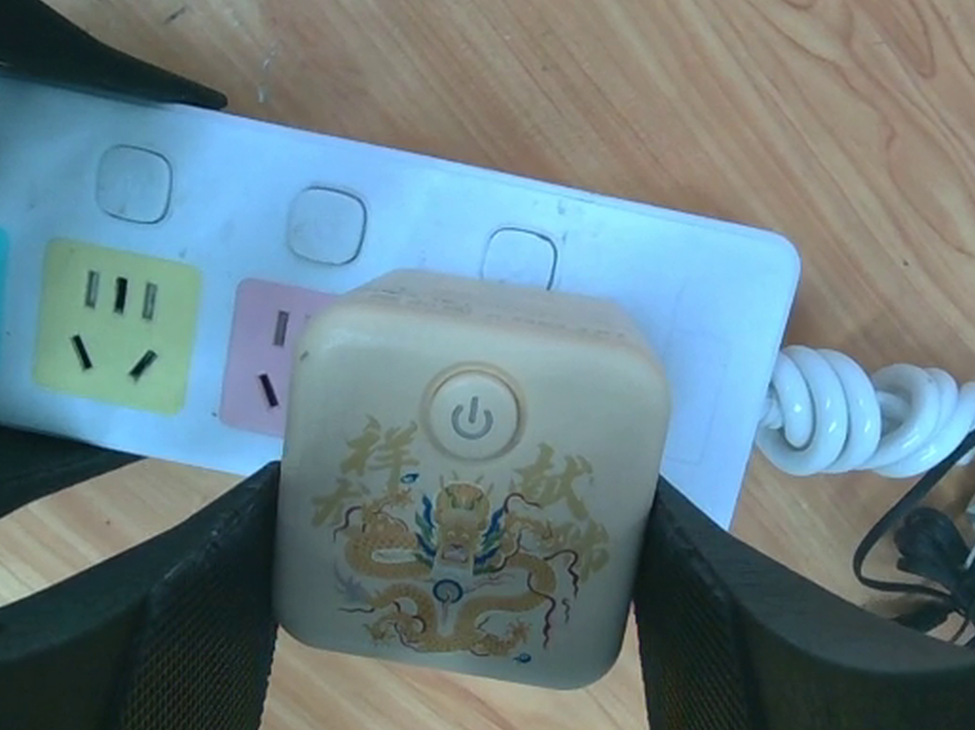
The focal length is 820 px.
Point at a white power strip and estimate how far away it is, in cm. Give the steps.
Pixel: (38, 236)
Endpoints: (197, 463), (270, 126)
Apparent span = √((270 − 197)² + (463 − 126)²) = 345 px
True span ≈ 7.5 cm
Depth = focal length × true span ÷ apparent span = 820 × 7.5 ÷ 345 = 17.8 cm
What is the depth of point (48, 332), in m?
0.17
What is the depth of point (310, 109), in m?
0.20
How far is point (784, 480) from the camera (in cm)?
23.9
